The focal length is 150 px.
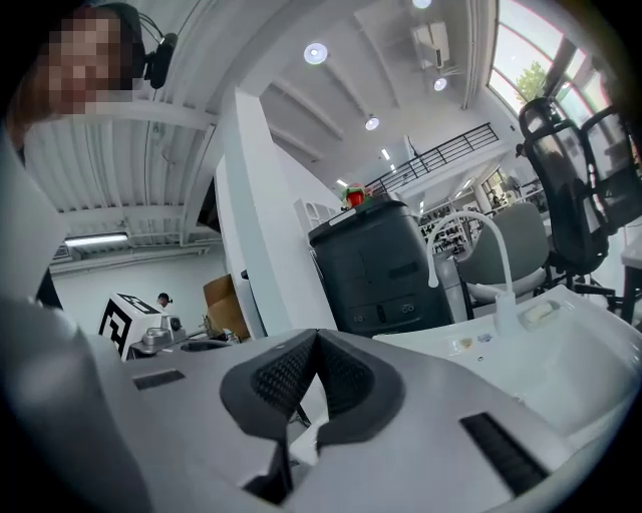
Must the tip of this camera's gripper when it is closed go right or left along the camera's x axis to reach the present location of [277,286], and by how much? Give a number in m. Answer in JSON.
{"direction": "left", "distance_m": 0.147}

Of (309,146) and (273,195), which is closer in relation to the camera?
(273,195)

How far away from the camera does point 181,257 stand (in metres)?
3.04

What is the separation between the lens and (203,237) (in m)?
2.96

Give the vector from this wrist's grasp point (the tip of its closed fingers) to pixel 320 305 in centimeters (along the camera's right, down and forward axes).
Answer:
(1.1, 17.8, 55.8)

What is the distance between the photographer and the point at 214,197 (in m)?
2.08

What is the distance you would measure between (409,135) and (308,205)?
17.734ft

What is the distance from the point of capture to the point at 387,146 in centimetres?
482.2

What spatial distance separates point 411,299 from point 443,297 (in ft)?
0.50

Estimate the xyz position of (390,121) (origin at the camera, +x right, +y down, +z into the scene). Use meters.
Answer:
(2.526, -4.712, 4.044)

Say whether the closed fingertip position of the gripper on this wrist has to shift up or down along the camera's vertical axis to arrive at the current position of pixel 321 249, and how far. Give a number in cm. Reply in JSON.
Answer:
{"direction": "up", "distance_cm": 7.5}

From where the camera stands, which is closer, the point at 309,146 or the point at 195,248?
the point at 195,248

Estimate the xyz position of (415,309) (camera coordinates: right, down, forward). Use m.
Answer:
(0.401, 0.229, 0.547)

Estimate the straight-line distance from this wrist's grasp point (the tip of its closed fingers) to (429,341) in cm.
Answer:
49.5

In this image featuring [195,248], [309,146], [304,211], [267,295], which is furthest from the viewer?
[309,146]

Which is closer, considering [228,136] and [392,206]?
[392,206]

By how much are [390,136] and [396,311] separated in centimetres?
631.4

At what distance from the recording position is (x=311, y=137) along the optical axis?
480.5 centimetres

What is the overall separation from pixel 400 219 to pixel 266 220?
561 mm

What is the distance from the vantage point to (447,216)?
32.3 cm

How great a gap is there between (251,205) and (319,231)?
0.32 meters

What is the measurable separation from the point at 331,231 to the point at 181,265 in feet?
13.77

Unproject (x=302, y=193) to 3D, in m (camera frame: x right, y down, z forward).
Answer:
(-0.323, -1.142, 2.733)

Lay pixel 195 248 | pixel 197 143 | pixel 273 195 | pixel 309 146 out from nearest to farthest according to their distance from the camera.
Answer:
1. pixel 273 195
2. pixel 197 143
3. pixel 195 248
4. pixel 309 146

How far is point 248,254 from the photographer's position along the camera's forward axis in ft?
2.10

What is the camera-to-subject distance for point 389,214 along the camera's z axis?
1.953ft

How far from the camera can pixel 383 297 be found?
0.61 meters
